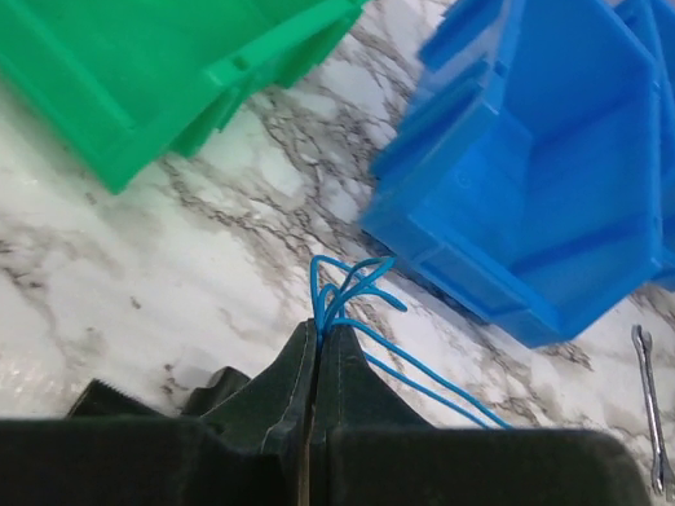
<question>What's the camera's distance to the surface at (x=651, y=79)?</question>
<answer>14.8 inches</answer>
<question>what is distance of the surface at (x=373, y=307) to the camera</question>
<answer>12.1 inches</answer>
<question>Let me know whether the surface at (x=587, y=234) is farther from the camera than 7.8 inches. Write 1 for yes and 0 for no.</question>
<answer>1</answer>
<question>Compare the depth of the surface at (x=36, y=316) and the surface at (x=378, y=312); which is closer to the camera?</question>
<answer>The surface at (x=36, y=316)</answer>
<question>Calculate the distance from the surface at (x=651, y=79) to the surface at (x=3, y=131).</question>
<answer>16.5 inches</answer>
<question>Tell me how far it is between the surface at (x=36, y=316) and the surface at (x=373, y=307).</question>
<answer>6.9 inches</answer>
